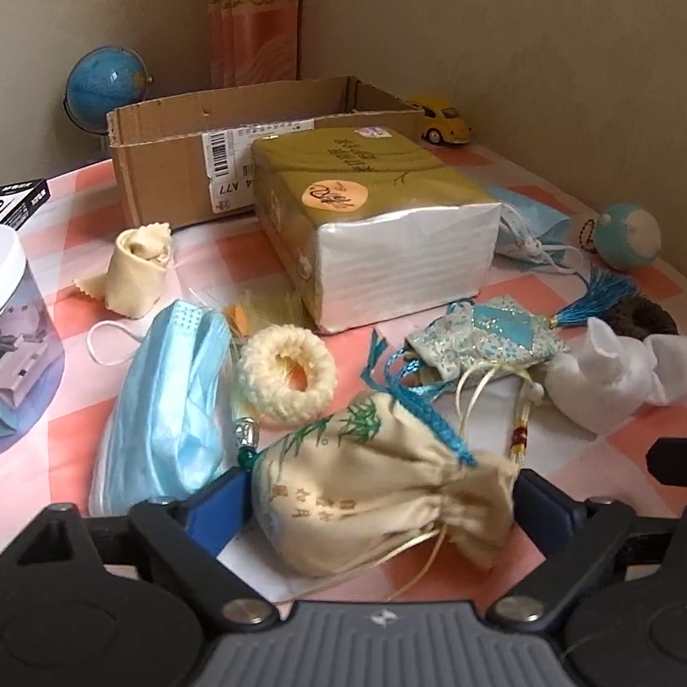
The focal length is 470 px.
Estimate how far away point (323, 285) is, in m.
0.199
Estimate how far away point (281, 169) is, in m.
0.220
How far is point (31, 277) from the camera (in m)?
0.168
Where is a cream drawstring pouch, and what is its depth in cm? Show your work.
Location: (370, 482)
Endpoints: (375, 388), (386, 559)
Span in pixels = √((386 − 375)² + (559 − 388)²) = 171 px
Real span ≈ 5.0 cm
Depth = focal length × real span / span in pixels = 470 × 5.0 / 171 = 13.7 cm
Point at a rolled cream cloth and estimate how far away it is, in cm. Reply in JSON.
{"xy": [137, 271], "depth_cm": 20.4}
